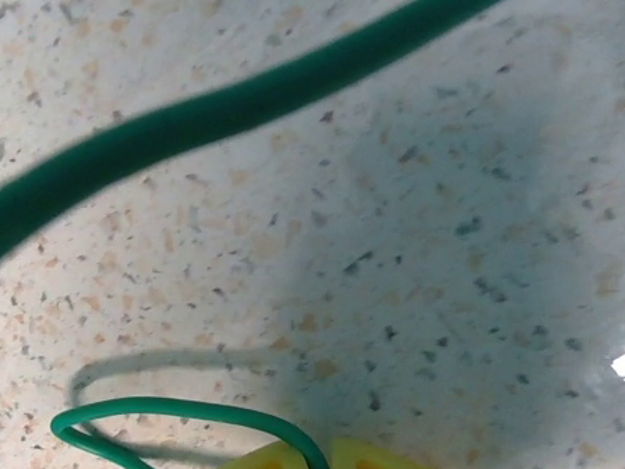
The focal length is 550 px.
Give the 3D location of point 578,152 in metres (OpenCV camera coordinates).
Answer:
(0.037, -0.011, 0.077)

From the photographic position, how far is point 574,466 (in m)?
0.087

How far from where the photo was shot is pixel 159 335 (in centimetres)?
9.9

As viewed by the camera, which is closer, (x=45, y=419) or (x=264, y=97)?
(x=264, y=97)

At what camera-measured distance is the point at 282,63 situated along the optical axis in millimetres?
83

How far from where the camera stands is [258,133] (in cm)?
8.6

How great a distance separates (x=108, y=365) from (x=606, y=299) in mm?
87

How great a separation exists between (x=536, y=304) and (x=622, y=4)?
0.140 ft

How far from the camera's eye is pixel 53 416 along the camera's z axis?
11.0 cm

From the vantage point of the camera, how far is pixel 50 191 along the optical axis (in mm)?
97

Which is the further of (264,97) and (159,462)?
(159,462)

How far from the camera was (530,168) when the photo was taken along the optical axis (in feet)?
0.258

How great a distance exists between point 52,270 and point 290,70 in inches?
2.27

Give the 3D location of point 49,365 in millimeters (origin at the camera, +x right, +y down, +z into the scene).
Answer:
(-52, 26, 106)

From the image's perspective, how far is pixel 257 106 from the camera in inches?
3.37

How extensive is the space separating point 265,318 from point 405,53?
0.048 metres

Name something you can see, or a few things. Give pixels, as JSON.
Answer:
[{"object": "thin dark green cable", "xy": [148, 133]}]
